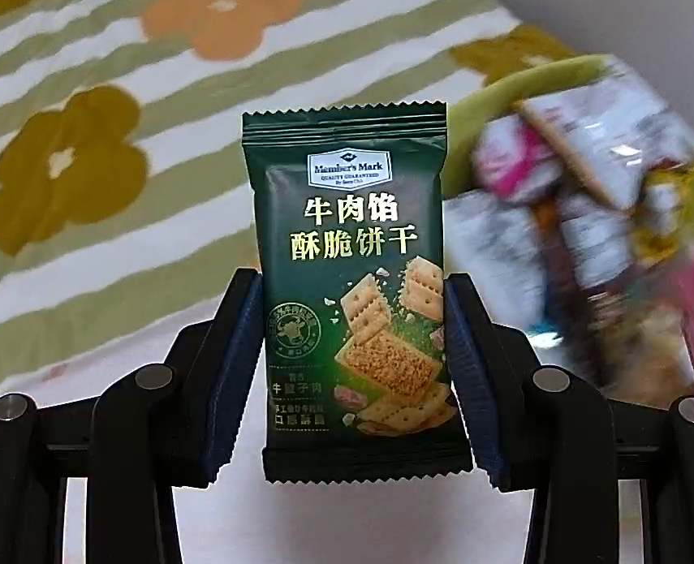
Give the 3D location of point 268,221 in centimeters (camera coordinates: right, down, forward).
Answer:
(-1.9, -1.5, 12.2)

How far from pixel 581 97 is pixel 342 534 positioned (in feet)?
1.185

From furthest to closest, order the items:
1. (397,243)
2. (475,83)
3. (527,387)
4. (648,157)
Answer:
(475,83), (648,157), (397,243), (527,387)

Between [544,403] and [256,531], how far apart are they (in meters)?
0.307

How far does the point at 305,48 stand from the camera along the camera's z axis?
76.6cm

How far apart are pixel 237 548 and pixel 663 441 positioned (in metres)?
0.320

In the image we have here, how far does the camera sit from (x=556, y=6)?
0.911m

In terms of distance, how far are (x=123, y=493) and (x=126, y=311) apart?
0.542 meters

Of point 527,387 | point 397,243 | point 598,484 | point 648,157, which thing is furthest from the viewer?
point 648,157

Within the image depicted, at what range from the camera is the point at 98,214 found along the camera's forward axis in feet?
1.986

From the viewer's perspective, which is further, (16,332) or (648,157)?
(16,332)

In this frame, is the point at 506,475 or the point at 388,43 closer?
the point at 506,475

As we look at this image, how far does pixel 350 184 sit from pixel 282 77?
68.8 centimetres

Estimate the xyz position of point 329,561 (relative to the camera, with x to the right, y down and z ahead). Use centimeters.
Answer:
(-1.2, 20.0, 31.4)

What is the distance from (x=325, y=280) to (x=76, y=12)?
0.950m

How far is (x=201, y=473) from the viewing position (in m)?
0.070

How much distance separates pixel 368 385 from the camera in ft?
0.379

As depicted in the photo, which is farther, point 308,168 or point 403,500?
point 403,500

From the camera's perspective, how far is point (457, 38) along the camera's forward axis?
0.785 m

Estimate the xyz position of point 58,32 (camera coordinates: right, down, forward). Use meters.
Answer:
(-0.547, -0.428, 0.729)

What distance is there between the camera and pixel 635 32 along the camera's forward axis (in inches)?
31.17

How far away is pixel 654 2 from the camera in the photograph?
0.718m

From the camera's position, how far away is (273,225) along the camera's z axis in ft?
0.400
